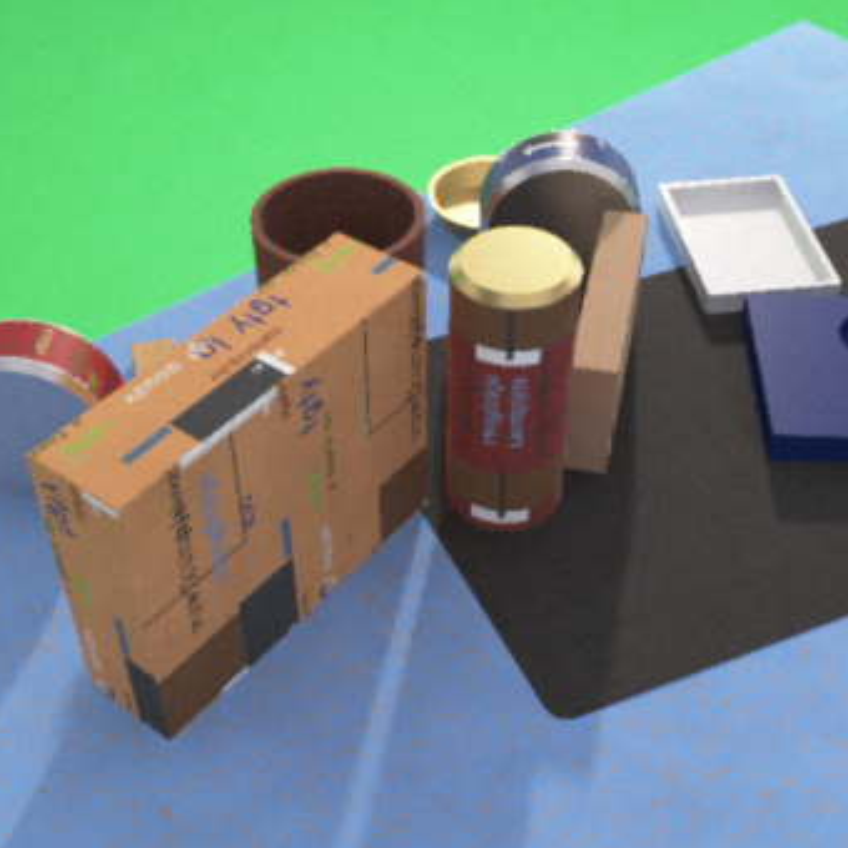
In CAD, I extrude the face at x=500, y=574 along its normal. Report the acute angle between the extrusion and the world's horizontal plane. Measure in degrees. 90 deg
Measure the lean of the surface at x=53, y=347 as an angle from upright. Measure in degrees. 65 deg
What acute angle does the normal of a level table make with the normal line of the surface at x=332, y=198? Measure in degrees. 89 deg
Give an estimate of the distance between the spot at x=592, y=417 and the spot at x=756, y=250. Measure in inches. 8.2 inches
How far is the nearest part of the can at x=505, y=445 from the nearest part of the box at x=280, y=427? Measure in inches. 0.4 inches
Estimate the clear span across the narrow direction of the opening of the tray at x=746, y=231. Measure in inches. 2.6 inches
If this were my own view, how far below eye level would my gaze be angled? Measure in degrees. 42 deg
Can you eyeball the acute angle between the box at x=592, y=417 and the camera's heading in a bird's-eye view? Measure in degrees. 13 deg
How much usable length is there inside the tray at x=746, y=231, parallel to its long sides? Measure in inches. 4.0 inches
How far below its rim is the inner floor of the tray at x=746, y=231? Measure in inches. 0.4 inches
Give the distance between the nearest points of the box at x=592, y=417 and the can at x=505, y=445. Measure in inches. 0.3 inches
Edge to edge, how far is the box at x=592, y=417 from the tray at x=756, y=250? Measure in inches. 1.4 inches
